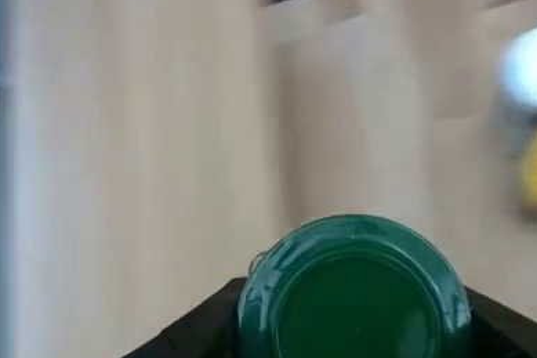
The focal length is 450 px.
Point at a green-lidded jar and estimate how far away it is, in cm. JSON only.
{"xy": [354, 307], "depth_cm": 8.1}
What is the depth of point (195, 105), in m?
0.256
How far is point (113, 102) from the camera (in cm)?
27.7
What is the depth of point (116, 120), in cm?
27.5
